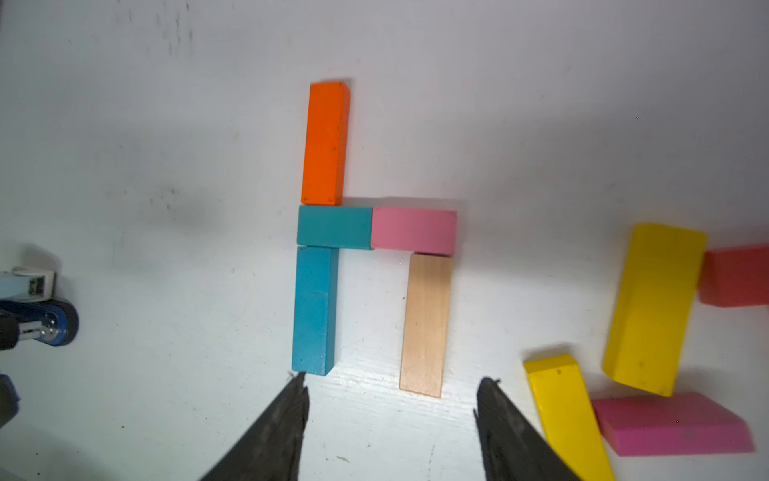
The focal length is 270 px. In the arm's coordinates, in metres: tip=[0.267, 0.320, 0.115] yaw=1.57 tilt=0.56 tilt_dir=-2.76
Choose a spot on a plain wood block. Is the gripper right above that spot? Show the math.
Plain wood block: pixel (425, 328)
Spot straight below the gripper: (423, 326)
Gap right in the picture ~ 0.002 m
Gap up in the picture ~ -0.001 m
Picture right, in the arm's axes = (cos(yaw), sin(yaw)) = (cos(1.57), sin(1.57)) = (0.001, 1.000)
Picture up, in the arm's axes = (-sin(yaw), cos(yaw)) = (-1.000, 0.001)
Move = gap right * picture right + gap up * picture up = 0.002 * (0.001, 1.000) + (-0.001) * (-1.000, 0.001) = (0.001, 0.002) m
New position = tip + move = (0.267, 0.320) + (0.001, 0.002) = (0.268, 0.322) m
Distance to move = sqrt(0.001**2 + 0.002**2) = 0.002 m
Lined up (within 0.02 m)? 0.002 < 0.02, so yes
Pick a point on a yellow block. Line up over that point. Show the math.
Yellow block: pixel (666, 251)
Spot straight below the gripper: (423, 326)
Gap right in the picture ~ 0.142 m
Gap up in the picture ~ 0.049 m
Picture right, in the arm's axes = (cos(yaw), sin(yaw)) = (cos(1.57), sin(1.57)) = (0.001, 1.000)
Picture up, in the arm's axes = (-sin(yaw), cos(yaw)) = (-1.000, 0.001)
Move = gap right * picture right + gap up * picture up = 0.142 * (0.001, 1.000) + 0.049 * (-1.000, 0.001) = (-0.049, 0.142) m
New position = tip + move = (0.267, 0.320) + (-0.049, 0.142) = (0.218, 0.462) m
Distance to move = sqrt((-0.049)**2 + 0.142**2) = 0.150 m
Lined up already (within 0.02 m)? 0.150 >= 0.02, so no
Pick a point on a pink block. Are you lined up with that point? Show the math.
Pink block: pixel (645, 425)
Spot straight below the gripper: (423, 326)
Gap right in the picture ~ 0.122 m
Gap up in the picture ~ -0.040 m
Picture right, in the arm's axes = (cos(yaw), sin(yaw)) = (cos(1.57), sin(1.57)) = (0.001, 1.000)
Picture up, in the arm's axes = (-sin(yaw), cos(yaw)) = (-1.000, 0.001)
Move = gap right * picture right + gap up * picture up = 0.122 * (0.001, 1.000) + (-0.040) * (-1.000, 0.001) = (0.040, 0.122) m
New position = tip + move = (0.267, 0.320) + (0.040, 0.122) = (0.307, 0.442) m
Distance to move = sqrt(0.040**2 + 0.122**2) = 0.128 m
Lined up (within 0.02 m)? 0.128 >= 0.02, so no
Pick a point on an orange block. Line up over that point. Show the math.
Orange block: pixel (324, 149)
Spot straight below the gripper: (423, 326)
Gap right in the picture ~ -0.074 m
Gap up in the picture ~ 0.121 m
Picture right, in the arm's axes = (cos(yaw), sin(yaw)) = (cos(1.57), sin(1.57)) = (0.001, 1.000)
Picture up, in the arm's axes = (-sin(yaw), cos(yaw)) = (-1.000, 0.001)
Move = gap right * picture right + gap up * picture up = -0.074 * (0.001, 1.000) + 0.121 * (-1.000, 0.001) = (-0.121, -0.074) m
New position = tip + move = (0.267, 0.320) + (-0.121, -0.074) = (0.146, 0.246) m
Distance to move = sqrt((-0.121)**2 + (-0.074)**2) = 0.142 m
Lined up already (within 0.02 m)? 0.142 >= 0.02, so no
